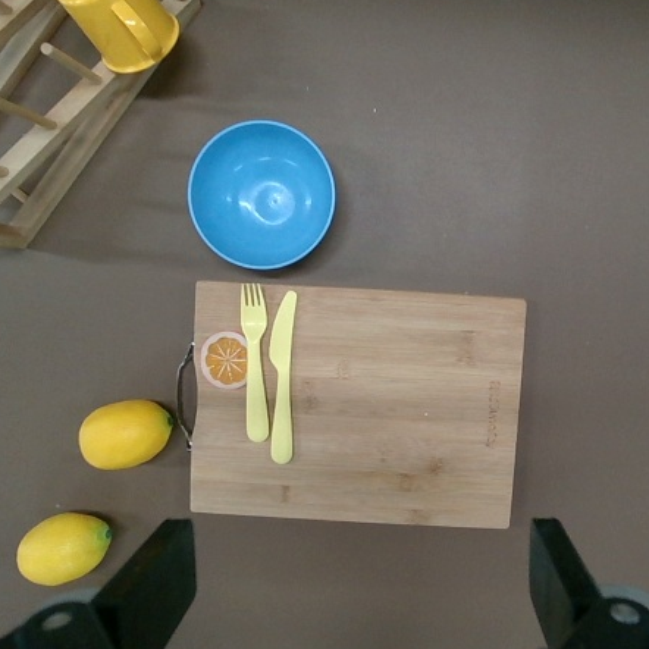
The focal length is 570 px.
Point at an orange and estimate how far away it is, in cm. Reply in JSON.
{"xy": [223, 357], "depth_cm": 56.4}
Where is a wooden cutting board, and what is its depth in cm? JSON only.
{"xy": [405, 379], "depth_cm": 57.1}
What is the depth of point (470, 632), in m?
0.598
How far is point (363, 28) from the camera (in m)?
0.561
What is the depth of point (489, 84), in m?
0.566
